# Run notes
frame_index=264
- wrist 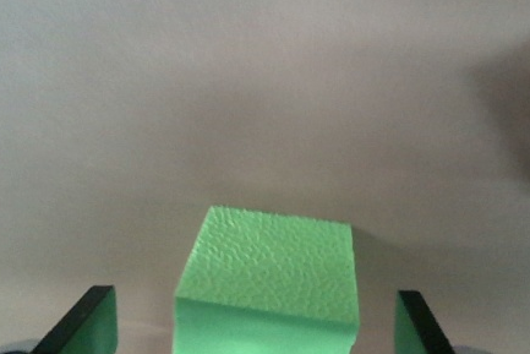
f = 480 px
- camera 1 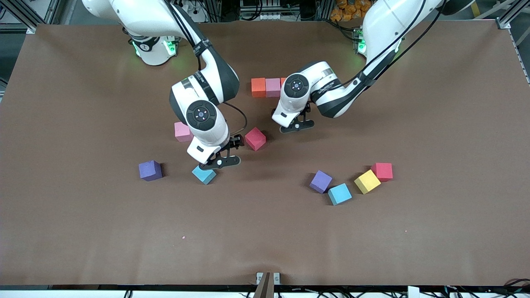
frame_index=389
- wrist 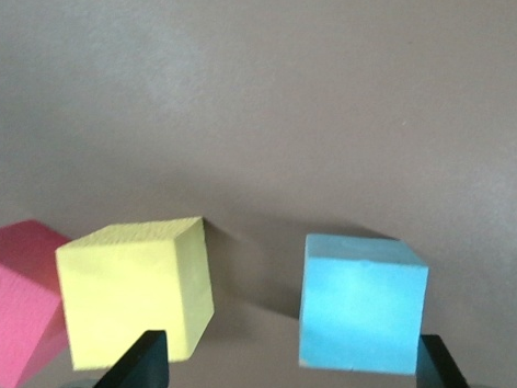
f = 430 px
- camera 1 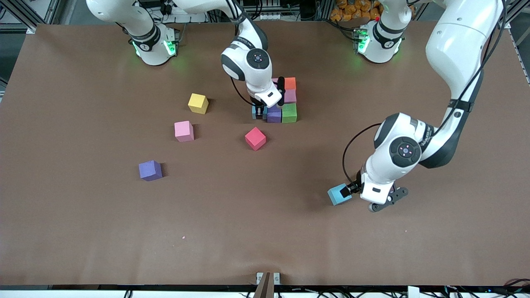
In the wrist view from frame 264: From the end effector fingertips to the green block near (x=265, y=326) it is 0.013 m.
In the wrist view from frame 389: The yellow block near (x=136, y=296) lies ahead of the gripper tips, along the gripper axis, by 0.047 m.
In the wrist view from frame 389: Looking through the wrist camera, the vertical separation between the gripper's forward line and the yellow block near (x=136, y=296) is 0.008 m up.
